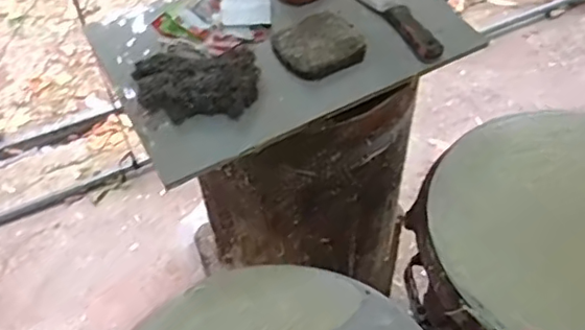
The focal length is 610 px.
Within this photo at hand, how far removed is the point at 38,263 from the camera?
1.701 m

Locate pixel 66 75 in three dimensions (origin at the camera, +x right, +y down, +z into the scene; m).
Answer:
(-0.891, -0.352, 2.404)

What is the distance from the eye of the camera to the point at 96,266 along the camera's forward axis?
66.71 inches

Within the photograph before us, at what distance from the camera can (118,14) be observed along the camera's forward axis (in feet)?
8.976

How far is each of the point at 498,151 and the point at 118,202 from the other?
4.157 ft

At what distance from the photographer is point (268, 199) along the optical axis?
35.85 inches

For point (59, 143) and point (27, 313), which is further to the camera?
point (59, 143)

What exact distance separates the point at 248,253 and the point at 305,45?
1.309ft

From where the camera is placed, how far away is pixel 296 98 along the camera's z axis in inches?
31.24

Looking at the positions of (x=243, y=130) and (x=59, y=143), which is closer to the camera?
(x=243, y=130)

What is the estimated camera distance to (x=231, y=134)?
763 millimetres

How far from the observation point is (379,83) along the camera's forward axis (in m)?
0.800

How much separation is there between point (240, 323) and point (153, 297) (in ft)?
3.332

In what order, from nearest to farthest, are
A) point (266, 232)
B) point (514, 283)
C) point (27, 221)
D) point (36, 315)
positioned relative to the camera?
point (514, 283)
point (266, 232)
point (36, 315)
point (27, 221)

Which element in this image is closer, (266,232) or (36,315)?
(266,232)

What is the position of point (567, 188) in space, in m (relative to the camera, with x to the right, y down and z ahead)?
(0.353, 0.030, 0.783)

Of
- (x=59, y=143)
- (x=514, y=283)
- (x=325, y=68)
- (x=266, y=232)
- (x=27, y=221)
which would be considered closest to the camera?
(x=514, y=283)

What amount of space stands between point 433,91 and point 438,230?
1365 mm

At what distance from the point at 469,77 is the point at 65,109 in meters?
1.461

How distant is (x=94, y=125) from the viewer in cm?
212.1

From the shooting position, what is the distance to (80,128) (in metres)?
2.126

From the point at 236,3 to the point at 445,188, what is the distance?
1.350 feet

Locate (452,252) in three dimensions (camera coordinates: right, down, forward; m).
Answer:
(0.194, 0.105, 0.737)
